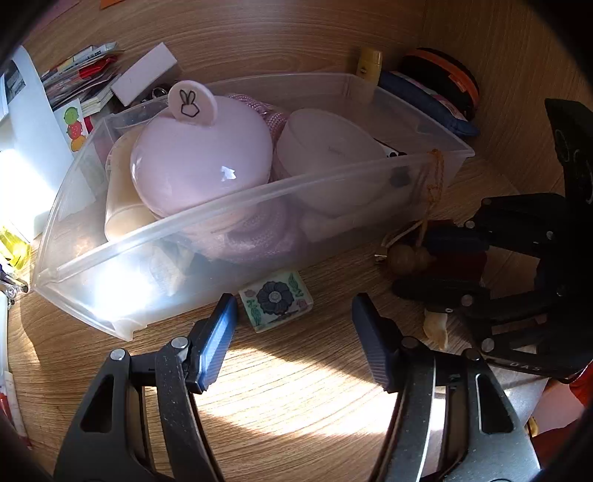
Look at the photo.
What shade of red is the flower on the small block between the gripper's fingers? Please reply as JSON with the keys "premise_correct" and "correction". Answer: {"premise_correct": false, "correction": "The flower on the small block is dark blue-grey, not red."}
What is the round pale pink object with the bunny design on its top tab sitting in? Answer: It is sitting in the clear plastic bin.
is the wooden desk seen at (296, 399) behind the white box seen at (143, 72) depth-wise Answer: no
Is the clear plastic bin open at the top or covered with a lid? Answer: The clear plastic bin is open at the top.
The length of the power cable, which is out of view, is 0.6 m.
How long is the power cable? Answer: The power cable is 0.6 m long.
